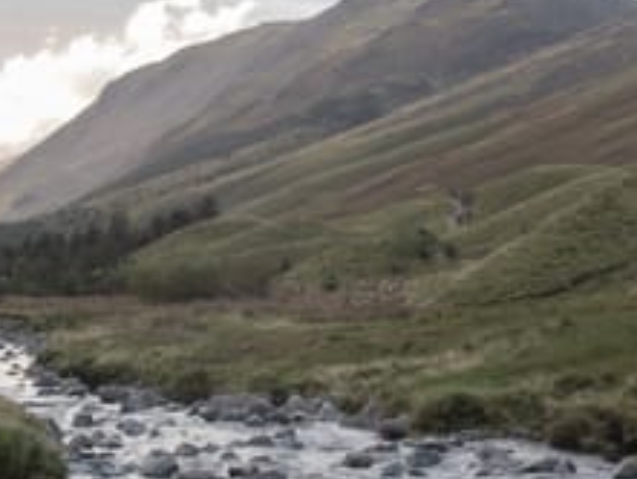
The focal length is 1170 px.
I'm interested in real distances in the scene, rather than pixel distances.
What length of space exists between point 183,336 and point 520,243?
22500mm

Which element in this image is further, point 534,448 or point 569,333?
point 569,333

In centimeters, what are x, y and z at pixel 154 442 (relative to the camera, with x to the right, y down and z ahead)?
(-504, 634, 3724)

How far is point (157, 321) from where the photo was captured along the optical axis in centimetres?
7564

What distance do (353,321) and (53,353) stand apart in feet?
54.8

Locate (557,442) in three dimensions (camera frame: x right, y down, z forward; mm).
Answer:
(7034, 5983, 33787)

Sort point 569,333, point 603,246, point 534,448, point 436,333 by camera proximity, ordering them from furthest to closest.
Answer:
point 603,246
point 436,333
point 569,333
point 534,448

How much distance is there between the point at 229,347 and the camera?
5955 cm

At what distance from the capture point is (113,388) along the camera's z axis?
171 feet

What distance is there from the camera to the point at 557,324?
157 ft

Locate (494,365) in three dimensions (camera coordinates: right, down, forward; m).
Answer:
(6.63, 4.73, 43.48)

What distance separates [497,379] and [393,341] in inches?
496

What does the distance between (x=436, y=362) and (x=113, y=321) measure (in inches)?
1532

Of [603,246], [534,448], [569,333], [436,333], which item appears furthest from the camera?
[603,246]

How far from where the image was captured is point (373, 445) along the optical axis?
35.0 m

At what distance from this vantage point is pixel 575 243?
69.3 m

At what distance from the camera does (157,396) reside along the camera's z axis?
163ft

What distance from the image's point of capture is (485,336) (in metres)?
49.3

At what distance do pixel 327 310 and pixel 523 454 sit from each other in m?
41.3

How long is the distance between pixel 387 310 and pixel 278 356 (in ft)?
51.6

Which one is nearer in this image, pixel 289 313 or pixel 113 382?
pixel 113 382

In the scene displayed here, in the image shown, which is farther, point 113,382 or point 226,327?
point 226,327

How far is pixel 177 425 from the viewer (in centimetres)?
4139
